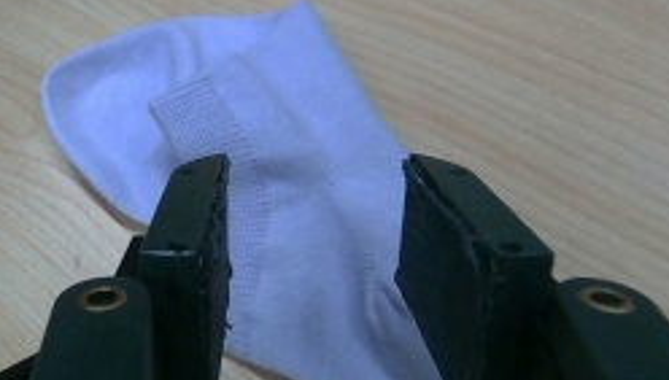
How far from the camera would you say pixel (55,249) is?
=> I'd estimate 0.155 meters.
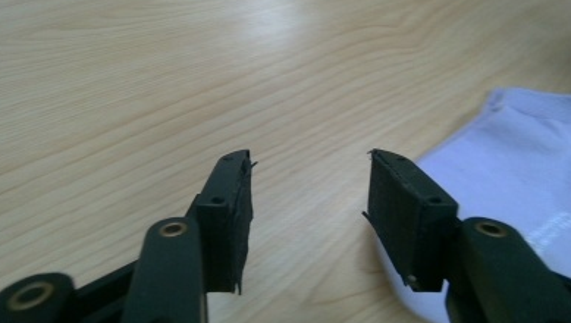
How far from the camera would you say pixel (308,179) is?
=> I'd estimate 0.168 meters.
